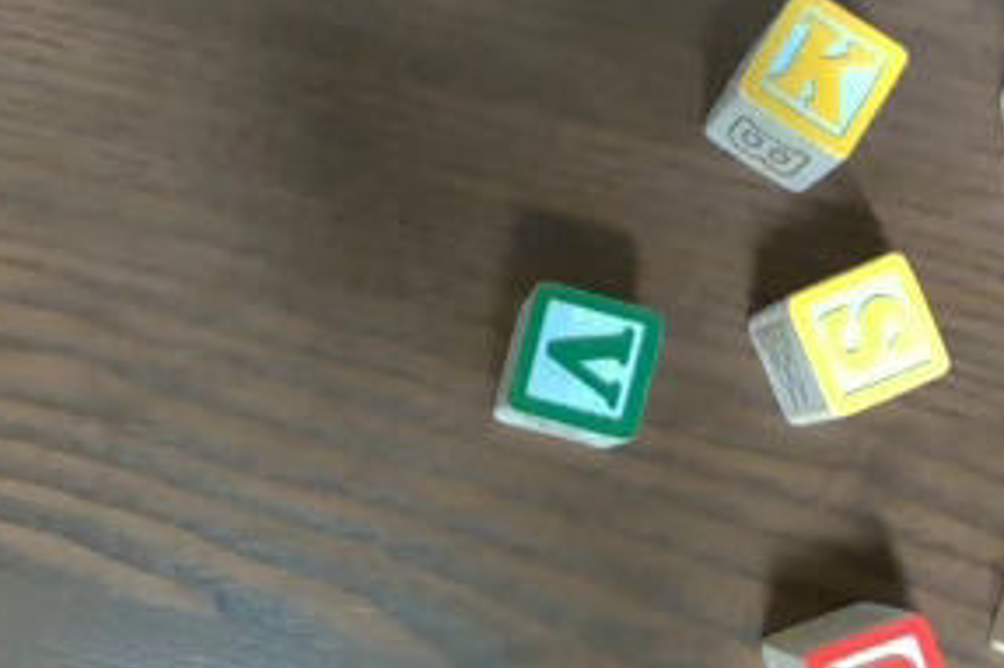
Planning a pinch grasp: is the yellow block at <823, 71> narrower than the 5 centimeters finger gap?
Yes.

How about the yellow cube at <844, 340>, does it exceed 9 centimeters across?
No.

